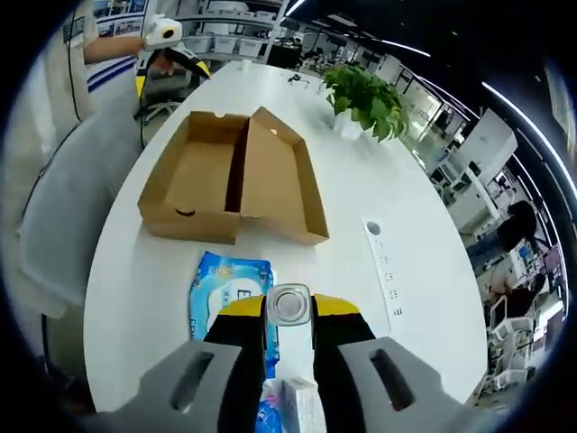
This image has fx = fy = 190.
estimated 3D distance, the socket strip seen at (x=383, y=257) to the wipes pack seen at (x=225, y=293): 13.5 in.
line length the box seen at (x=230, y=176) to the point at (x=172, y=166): 5.2 in.
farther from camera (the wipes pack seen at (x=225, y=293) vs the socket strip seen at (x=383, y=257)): The socket strip.
